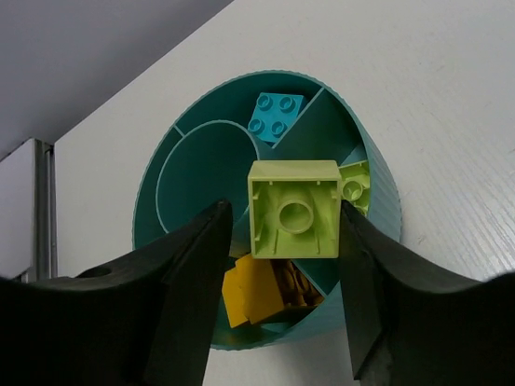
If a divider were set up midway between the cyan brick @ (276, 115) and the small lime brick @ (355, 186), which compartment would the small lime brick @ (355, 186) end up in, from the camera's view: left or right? right
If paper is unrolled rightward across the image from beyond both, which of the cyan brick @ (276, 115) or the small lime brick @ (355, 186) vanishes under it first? the cyan brick
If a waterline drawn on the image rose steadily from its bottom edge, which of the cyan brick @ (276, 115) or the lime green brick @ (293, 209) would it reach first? the lime green brick
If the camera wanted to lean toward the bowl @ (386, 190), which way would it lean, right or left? right
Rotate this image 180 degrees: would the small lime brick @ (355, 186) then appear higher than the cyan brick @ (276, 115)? yes
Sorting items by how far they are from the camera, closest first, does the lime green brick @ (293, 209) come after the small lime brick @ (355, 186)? no
